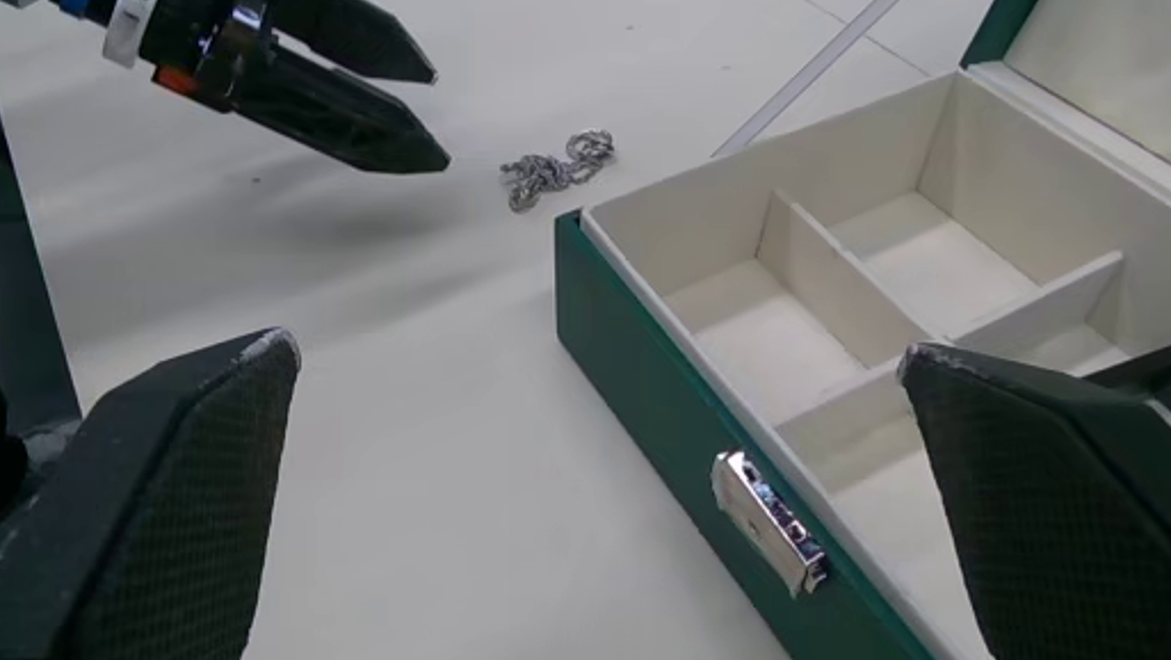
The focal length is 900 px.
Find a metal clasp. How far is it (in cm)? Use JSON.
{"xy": [786, 542], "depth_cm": 20.3}
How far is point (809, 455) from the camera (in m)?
0.27
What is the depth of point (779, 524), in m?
0.20
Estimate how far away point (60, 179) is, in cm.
38.8
